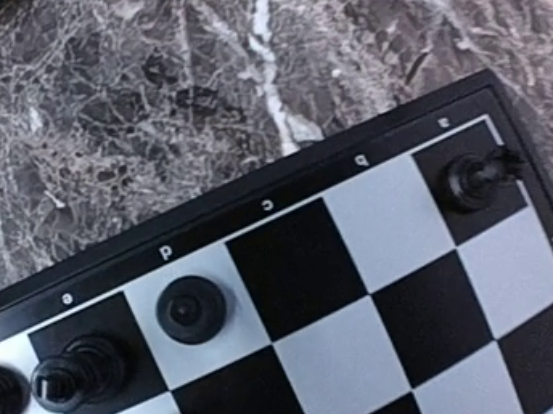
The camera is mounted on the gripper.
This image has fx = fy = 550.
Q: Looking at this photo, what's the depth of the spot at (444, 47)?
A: Looks like 0.194 m.
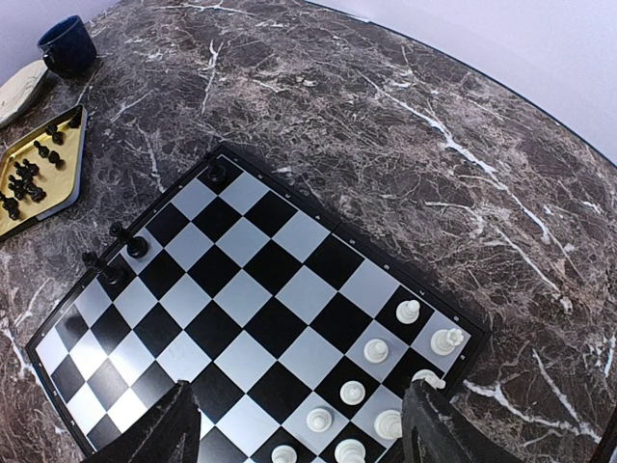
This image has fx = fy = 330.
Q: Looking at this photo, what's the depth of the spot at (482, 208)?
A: Looks like 0.263 m.
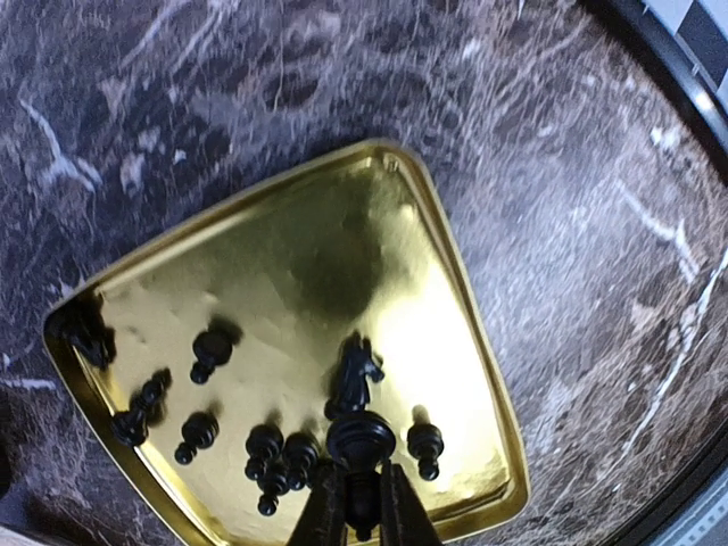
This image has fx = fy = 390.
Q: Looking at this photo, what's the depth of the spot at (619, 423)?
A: Looks like 0.154 m.
